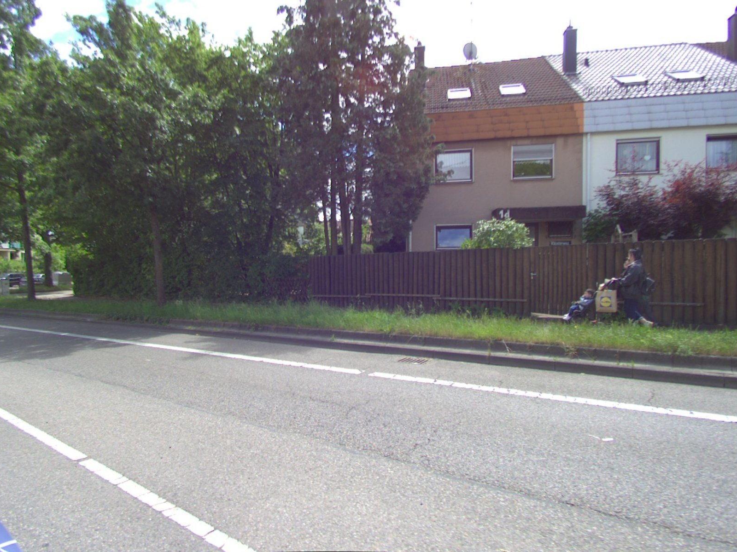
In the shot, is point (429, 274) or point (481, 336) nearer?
point (481, 336)

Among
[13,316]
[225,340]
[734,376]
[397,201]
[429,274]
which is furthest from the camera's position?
[13,316]

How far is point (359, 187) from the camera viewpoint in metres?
13.1

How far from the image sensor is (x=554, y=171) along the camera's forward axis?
54.8 ft

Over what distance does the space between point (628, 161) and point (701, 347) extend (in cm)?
1189

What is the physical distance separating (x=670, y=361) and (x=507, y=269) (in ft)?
16.4

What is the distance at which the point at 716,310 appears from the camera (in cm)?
940

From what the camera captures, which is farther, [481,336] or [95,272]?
[95,272]

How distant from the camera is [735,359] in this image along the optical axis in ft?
21.5

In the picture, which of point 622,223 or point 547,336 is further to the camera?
point 622,223

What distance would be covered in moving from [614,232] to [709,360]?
8.99m

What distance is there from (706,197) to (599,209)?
3.59 m

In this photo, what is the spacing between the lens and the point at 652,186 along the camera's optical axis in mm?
16287

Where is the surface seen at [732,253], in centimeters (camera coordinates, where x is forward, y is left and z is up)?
(927, -687, 42)

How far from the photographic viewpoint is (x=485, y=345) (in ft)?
26.9

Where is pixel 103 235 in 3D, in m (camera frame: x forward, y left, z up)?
(24.36, 14.65, 2.19)

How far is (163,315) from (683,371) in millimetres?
12502

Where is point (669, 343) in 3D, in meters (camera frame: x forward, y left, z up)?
(7.00, -4.32, -0.96)

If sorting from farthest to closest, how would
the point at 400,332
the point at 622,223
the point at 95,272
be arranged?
the point at 95,272
the point at 622,223
the point at 400,332

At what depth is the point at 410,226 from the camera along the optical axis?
48.9ft

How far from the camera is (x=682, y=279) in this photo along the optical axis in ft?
31.8

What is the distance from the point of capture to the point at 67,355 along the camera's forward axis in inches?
355

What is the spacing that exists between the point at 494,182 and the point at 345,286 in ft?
22.3
